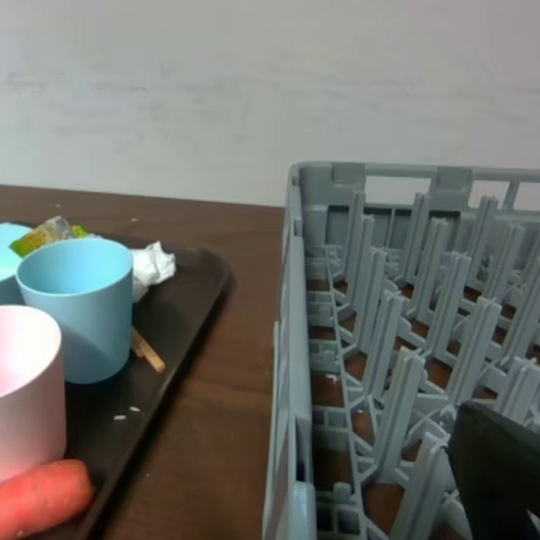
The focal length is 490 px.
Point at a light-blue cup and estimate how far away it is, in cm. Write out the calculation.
Pixel: (74, 276)
Opposite edges: (74, 240), (74, 381)
Apparent span = 381 - 240 = 141 px
Real span ≈ 10.0 cm
Distance = focal length * real span / apparent span = 490 * 10.0 / 141 = 34.8 cm
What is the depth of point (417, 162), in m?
0.560
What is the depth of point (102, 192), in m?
0.668
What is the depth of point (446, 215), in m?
0.462
